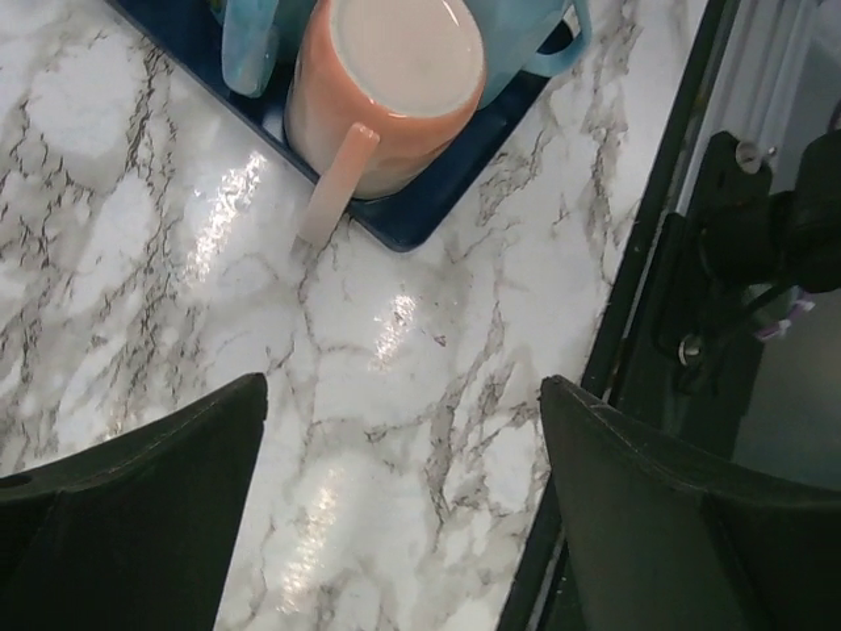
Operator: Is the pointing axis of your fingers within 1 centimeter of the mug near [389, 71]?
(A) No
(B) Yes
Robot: (A) No
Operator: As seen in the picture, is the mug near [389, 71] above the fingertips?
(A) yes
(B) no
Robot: (A) yes
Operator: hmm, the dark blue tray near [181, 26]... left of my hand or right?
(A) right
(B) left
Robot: (B) left
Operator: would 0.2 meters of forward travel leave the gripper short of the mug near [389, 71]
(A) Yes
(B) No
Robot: (B) No
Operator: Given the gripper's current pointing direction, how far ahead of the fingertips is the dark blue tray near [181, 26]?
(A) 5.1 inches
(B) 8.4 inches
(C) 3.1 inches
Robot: (B) 8.4 inches
